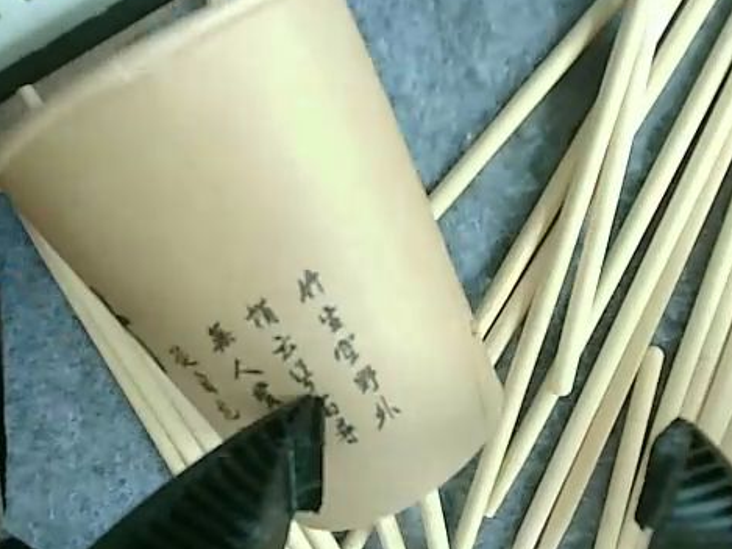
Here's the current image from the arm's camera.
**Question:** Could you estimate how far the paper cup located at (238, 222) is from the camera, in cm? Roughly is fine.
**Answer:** 11 centimetres

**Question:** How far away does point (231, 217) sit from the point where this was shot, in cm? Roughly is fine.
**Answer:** 11 centimetres

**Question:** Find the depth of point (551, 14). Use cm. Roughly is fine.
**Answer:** 17 centimetres

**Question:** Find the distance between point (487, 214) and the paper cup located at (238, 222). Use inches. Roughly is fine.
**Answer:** 3 inches

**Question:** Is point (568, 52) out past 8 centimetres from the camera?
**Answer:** yes

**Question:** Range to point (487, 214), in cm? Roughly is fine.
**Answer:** 18 centimetres

